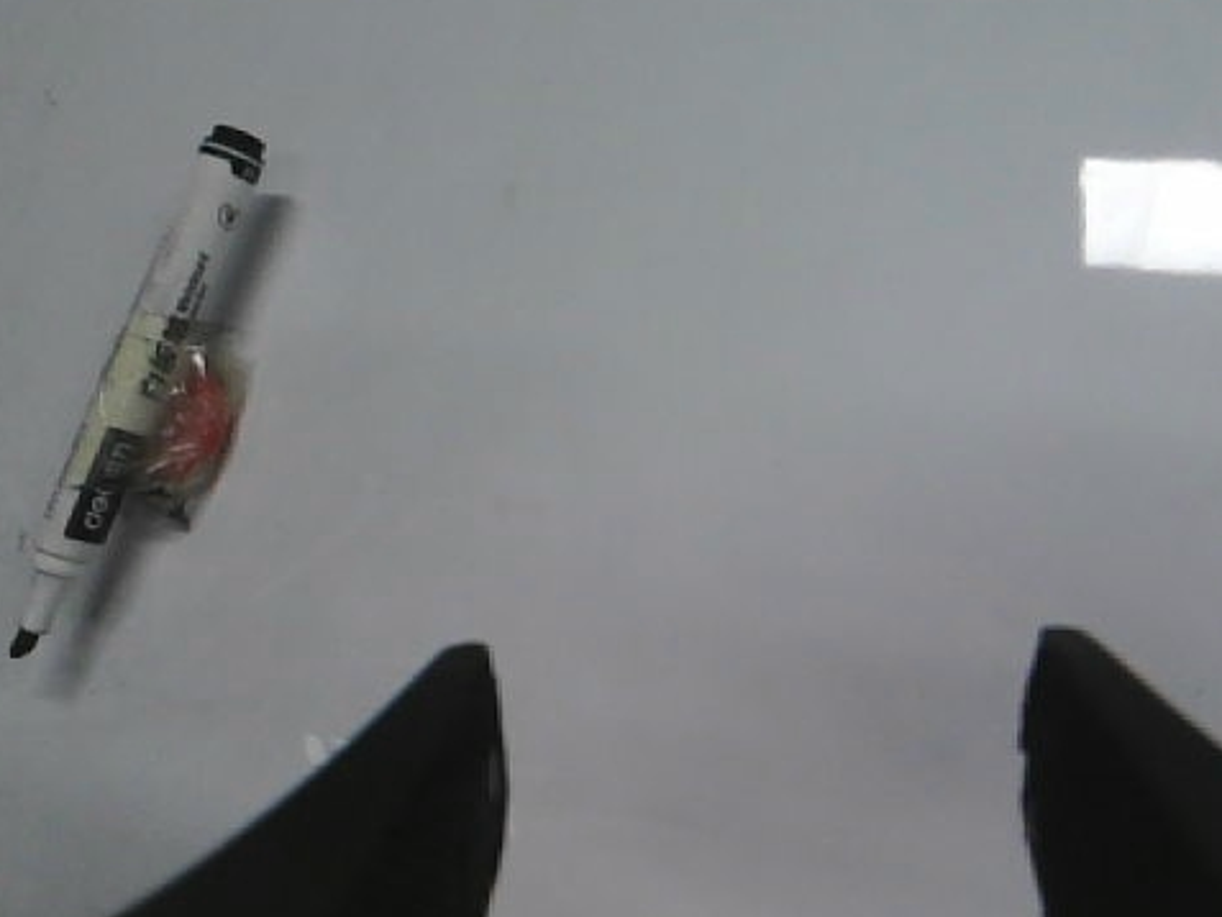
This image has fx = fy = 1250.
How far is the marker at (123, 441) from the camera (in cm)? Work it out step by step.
Actual size ≈ 15.0 cm
Edge pixels: (35, 646), (254, 138)
Size in the image = √((254 − 35)² + (646 − 138)²) = 553 px
Depth = focal length × actual size / size in the image = 1250 × 15.0 / 553 = 33.9 cm
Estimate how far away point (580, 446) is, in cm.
30.5
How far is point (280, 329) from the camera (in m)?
0.35
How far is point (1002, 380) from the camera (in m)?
0.27
